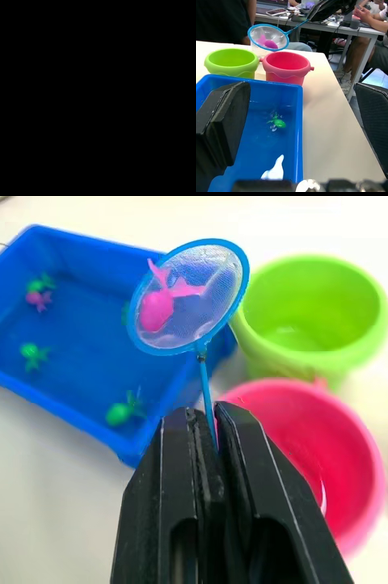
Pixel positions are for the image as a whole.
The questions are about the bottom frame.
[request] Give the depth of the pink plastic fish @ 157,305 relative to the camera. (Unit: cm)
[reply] 17.3 cm
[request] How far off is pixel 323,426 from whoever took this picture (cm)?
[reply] 21.5 cm
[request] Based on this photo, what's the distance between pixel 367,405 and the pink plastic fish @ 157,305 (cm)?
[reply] 20.3 cm
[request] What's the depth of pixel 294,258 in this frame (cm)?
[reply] 26.4 cm
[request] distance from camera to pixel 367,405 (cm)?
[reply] 27.2 cm
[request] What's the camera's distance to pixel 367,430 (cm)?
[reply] 18.9 cm
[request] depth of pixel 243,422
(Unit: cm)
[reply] 7.6 cm
